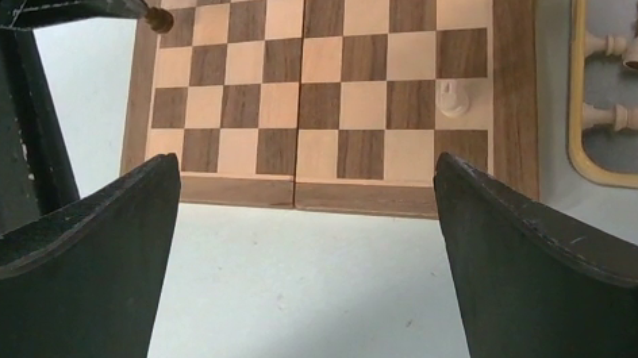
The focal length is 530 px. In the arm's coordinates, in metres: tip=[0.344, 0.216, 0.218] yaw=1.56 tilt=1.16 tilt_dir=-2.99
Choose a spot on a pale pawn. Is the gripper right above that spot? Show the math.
Pale pawn: pixel (621, 116)
Spot straight below the gripper: (410, 201)
Error right in the picture ≈ 0.115 m
Error up in the picture ≈ 0.041 m
Picture right, in the arm's axes = (cos(yaw), sin(yaw)) = (cos(1.56), sin(1.56)) = (0.011, 1.000)
Picture up, in the arm's axes = (-sin(yaw), cos(yaw)) = (-1.000, 0.011)
Move = error right × picture right + error up × picture up = 0.115 × (0.011, 1.000) + 0.041 × (-1.000, 0.011) = (-0.040, 0.115) m
Target = tip + move = (0.344, 0.216) + (-0.040, 0.115) = (0.304, 0.331) m
Length of the move = √((-0.040)² + 0.115²) = 0.122 m
Lined up (within 0.02 m)? 0.122 ≥ 0.02, so no
